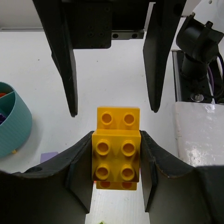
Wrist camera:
The range from the camera to the spot at pixel (1, 13) is 75.2 centimeters.
Seen from the camera, the spot at pixel (68, 213) lies at a depth of 7.5 centimeters.
Between the spot at pixel (95, 96) and the spot at pixel (25, 165), the greater distance from the camera belongs to the spot at pixel (95, 96).
Comparing the spot at pixel (148, 172) with the spot at pixel (88, 201), the object at greater depth is the spot at pixel (88, 201).
The camera depth at the spot at pixel (193, 12) is 36.2 centimeters.
